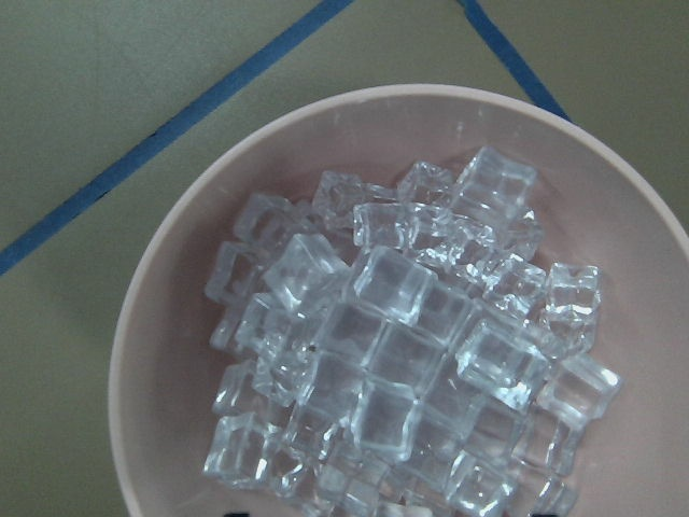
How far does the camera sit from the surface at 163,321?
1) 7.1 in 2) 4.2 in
1
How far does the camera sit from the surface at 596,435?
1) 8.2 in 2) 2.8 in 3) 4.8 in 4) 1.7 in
1
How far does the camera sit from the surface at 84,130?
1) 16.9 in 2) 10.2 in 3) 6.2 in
2
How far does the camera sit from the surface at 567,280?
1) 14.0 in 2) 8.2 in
2
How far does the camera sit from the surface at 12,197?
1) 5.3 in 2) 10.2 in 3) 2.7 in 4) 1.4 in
2
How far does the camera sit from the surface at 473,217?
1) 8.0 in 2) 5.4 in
1
